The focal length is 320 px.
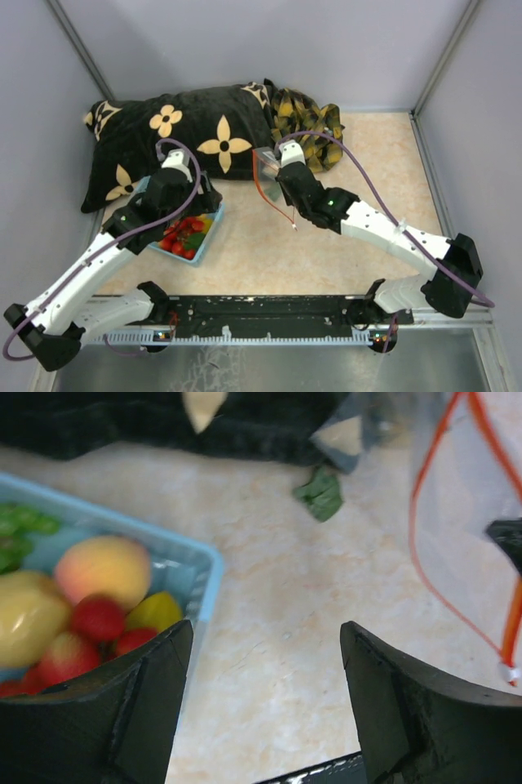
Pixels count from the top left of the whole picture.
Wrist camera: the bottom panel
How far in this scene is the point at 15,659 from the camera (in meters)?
0.251

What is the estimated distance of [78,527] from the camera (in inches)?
12.14

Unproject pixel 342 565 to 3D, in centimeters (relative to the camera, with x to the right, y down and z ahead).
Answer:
(10.3, -3.1, 42.5)

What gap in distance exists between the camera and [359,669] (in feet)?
0.391

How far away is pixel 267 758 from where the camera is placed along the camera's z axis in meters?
0.374

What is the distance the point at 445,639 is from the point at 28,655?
0.514 metres

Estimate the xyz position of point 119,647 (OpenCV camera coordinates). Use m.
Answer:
(-0.115, 0.046, 0.251)

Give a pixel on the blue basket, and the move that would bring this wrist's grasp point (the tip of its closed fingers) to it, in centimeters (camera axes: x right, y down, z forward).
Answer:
[206, 567], offset (-5.8, -3.9, 15.8)

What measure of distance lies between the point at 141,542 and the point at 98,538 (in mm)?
38

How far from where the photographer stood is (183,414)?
0.286m

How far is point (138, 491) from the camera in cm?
34.5

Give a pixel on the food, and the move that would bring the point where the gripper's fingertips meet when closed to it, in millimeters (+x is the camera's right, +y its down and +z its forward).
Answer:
[98,604], offset (-130, -7, 96)

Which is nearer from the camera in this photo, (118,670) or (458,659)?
(118,670)

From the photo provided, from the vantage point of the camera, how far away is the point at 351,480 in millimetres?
438

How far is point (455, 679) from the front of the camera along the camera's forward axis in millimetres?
82

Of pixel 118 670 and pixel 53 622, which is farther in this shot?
pixel 53 622

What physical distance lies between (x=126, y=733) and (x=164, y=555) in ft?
0.885

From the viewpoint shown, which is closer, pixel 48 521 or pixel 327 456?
pixel 48 521

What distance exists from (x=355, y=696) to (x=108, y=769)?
88mm
